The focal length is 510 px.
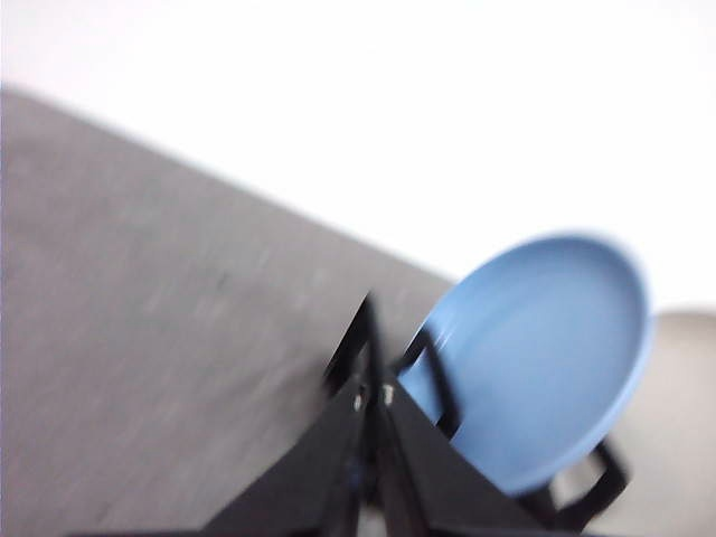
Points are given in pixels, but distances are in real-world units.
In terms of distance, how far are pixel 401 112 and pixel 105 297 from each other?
454mm

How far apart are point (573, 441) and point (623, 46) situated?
1.883 feet

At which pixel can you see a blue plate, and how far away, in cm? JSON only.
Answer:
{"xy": [537, 358], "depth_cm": 35.2}

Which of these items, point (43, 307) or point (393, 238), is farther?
point (393, 238)

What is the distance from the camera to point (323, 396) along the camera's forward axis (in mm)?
391

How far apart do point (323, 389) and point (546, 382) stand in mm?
167

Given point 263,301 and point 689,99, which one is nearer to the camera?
point 263,301

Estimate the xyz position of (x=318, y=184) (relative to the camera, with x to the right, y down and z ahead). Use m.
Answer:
(-0.078, -0.121, 0.729)

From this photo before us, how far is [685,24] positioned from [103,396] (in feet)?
2.48

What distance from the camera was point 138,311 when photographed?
1.249 feet

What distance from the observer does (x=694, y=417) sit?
0.48 m

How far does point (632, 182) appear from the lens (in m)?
0.74

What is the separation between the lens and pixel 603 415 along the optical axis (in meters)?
0.28

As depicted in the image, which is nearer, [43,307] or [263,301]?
[43,307]

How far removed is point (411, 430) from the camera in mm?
96

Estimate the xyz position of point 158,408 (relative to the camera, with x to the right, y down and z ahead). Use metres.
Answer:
(-0.129, 0.085, 0.307)

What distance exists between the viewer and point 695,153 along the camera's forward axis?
727 mm

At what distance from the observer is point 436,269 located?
0.79 meters
